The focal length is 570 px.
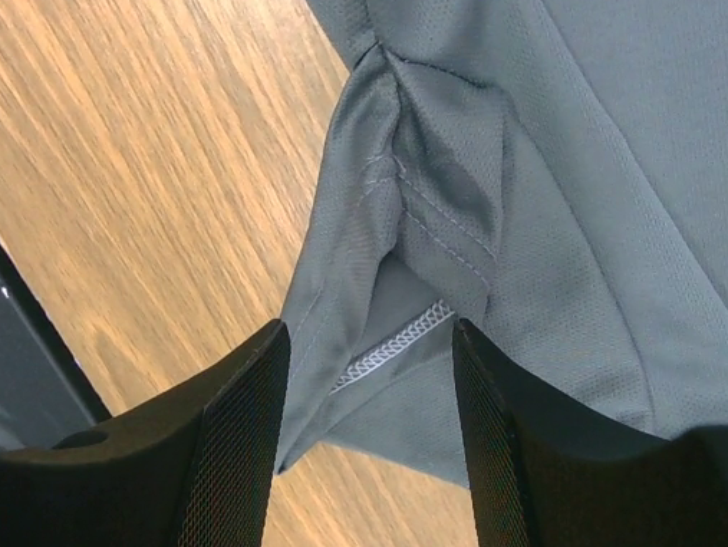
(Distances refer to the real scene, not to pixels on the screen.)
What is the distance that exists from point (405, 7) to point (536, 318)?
94 millimetres

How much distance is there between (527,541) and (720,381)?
0.420 feet

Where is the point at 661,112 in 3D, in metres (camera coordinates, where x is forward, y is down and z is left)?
(0.149, -0.044, -0.082)

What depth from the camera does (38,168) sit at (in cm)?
19.6

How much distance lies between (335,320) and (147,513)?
0.376ft

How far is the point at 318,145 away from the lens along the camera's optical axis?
174mm

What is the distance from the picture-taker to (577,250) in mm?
157

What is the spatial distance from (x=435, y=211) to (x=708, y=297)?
8.3cm

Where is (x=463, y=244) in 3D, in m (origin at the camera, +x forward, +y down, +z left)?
(0.156, -0.008, -0.028)

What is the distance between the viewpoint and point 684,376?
0.544 feet

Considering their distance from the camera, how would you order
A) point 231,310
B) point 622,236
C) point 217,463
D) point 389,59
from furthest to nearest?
point 231,310 > point 622,236 > point 389,59 > point 217,463

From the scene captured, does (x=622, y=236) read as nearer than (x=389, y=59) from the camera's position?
No

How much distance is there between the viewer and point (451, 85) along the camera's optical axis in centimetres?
14.1

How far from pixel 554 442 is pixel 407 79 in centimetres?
9.7

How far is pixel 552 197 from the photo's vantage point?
0.156m

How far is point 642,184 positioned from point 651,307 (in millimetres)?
36

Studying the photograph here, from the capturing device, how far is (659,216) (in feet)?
0.507

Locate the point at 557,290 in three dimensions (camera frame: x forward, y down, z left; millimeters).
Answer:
(162, 5, -57)

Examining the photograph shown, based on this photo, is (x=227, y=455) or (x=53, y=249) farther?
(x=53, y=249)

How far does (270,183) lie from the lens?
0.596 feet

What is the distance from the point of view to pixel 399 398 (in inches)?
7.86

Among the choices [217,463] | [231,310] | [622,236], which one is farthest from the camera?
[231,310]

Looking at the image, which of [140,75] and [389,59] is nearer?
[389,59]
